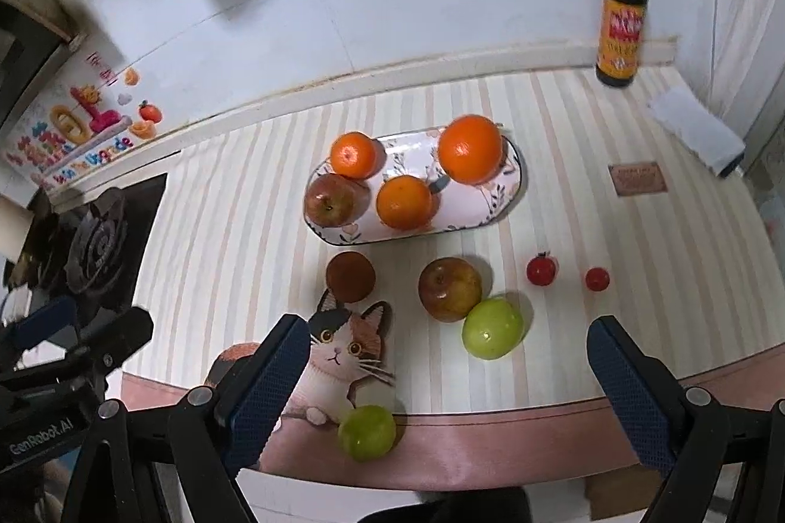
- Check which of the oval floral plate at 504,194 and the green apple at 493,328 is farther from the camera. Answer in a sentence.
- Comparing the green apple at 493,328 and the oval floral plate at 504,194, the more distant object is the oval floral plate.
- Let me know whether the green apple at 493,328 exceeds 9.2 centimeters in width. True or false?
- False
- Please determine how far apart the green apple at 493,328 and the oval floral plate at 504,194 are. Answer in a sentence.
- The direct distance between the green apple at 493,328 and the oval floral plate at 504,194 works out to 165 millimeters.
